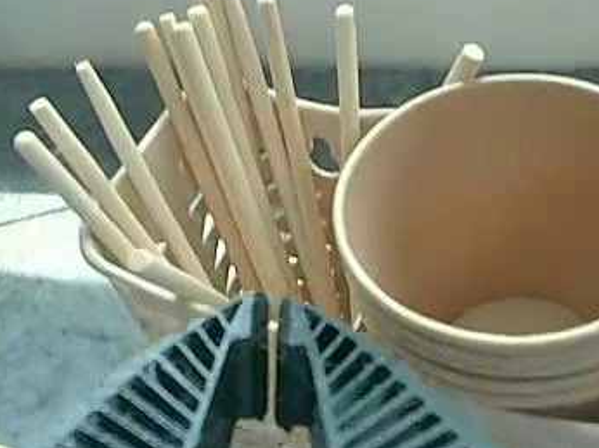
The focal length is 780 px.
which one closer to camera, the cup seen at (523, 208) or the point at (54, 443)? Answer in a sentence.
Weighing the cup seen at (523, 208) against the point at (54, 443) for camera distance, the nearer is the point at (54, 443).
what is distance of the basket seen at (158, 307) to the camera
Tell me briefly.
The depth of the basket seen at (158, 307) is 8.0 inches.
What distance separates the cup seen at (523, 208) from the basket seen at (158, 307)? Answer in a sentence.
Measured point to point, the cup seen at (523, 208) and the basket seen at (158, 307) are 3.9 inches apart.
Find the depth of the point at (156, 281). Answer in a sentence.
The range from the camera to the point at (156, 281) is 7.7 inches.
